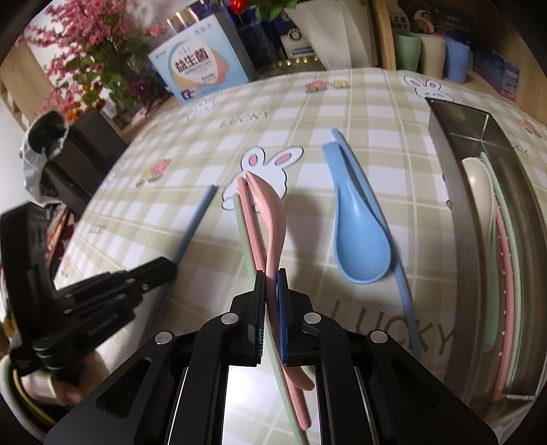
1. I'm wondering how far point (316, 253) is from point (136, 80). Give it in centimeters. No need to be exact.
approx. 110cm
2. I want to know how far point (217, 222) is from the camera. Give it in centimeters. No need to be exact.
approx. 20cm
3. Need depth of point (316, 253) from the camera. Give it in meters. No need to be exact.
approx. 0.15m
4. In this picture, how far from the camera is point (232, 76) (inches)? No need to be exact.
approx. 18in
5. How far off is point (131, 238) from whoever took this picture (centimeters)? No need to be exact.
approx. 24cm
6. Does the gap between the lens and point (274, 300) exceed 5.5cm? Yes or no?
yes
